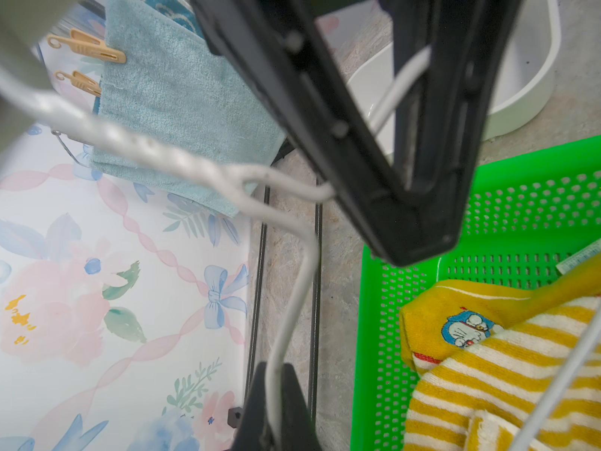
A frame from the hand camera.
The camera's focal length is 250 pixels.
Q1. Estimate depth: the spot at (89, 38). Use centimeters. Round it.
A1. Roughly 30cm.

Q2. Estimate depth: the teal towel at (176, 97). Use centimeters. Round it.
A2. Roughly 38cm.

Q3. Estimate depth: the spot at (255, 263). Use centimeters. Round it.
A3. Roughly 64cm.

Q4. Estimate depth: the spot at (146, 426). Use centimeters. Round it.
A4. Roughly 44cm.

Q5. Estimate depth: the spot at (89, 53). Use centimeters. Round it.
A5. Roughly 30cm.

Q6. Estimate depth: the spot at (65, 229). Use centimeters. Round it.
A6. Roughly 45cm.

